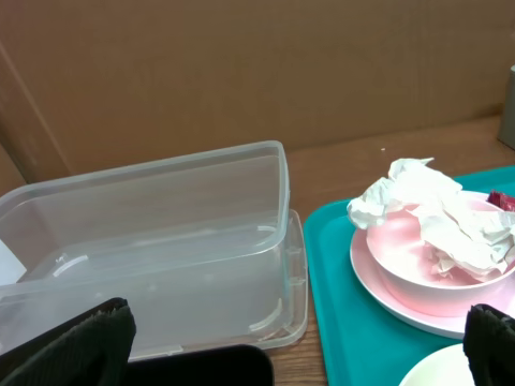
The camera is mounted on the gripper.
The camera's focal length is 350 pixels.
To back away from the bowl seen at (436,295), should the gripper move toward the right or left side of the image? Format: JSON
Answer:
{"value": "left"}
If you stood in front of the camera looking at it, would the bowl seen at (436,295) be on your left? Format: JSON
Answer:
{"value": "yes"}
